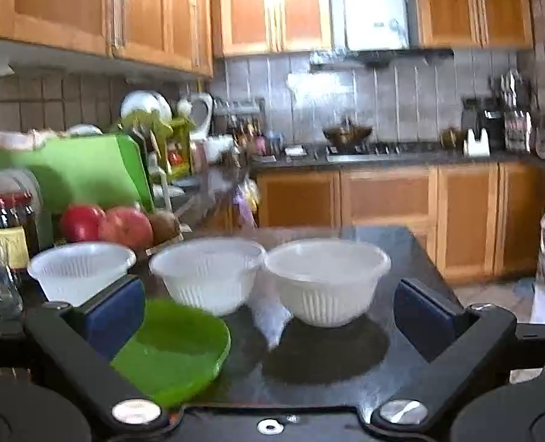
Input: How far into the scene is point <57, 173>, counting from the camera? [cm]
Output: Its depth is about 80.5cm.
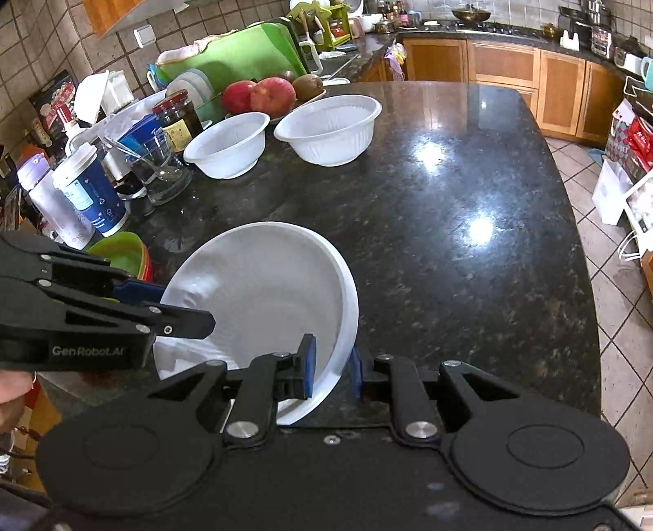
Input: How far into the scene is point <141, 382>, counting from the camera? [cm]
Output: Its depth is about 21.9cm.
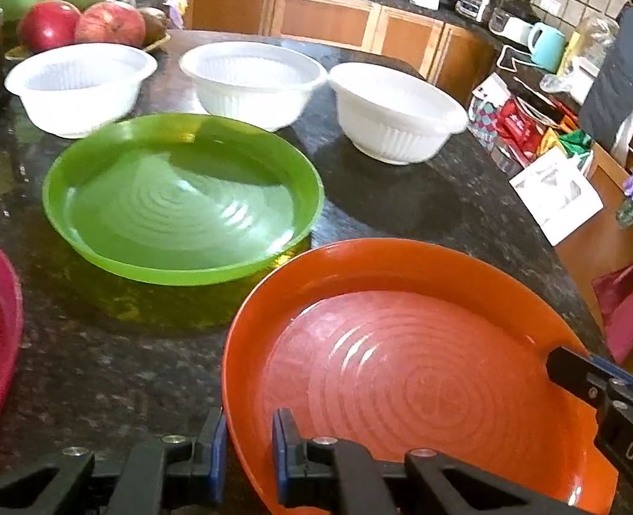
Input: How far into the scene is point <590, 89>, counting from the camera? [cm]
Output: Its depth is about 138.7cm.
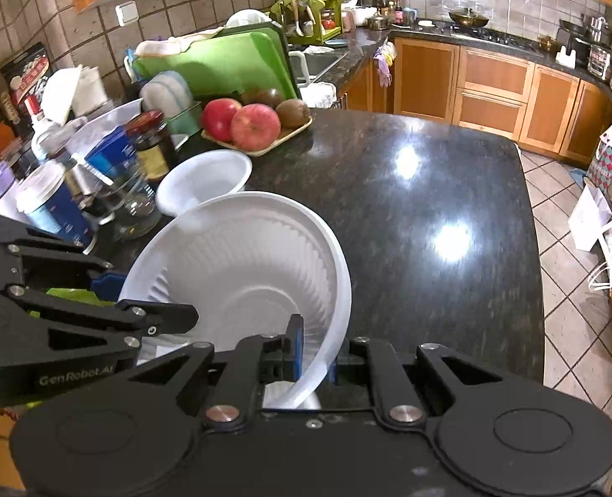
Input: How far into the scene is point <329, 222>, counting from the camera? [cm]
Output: Its depth is about 39.3cm.
